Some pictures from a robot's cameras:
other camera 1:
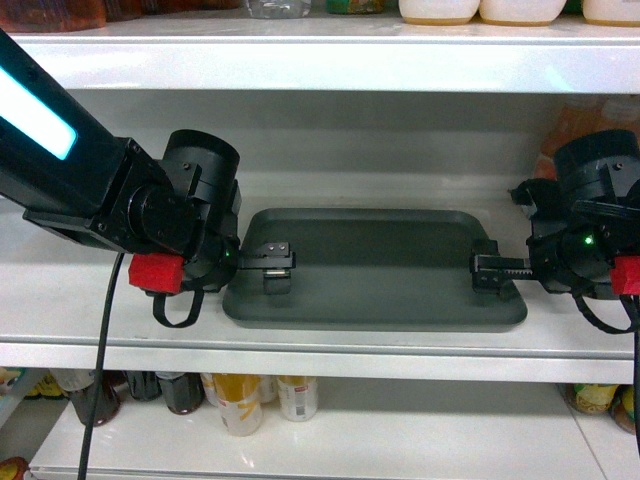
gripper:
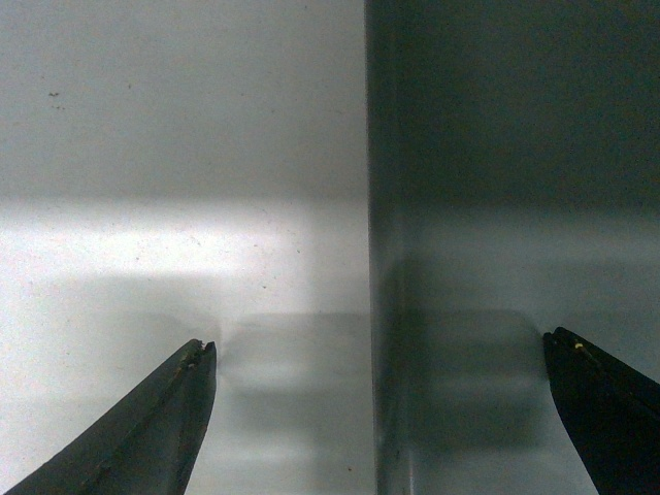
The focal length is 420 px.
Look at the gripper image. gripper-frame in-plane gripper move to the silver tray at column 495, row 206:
Right by 3.2 cm, then up by 2.6 cm
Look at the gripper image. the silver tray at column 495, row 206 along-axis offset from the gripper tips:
2.6 cm
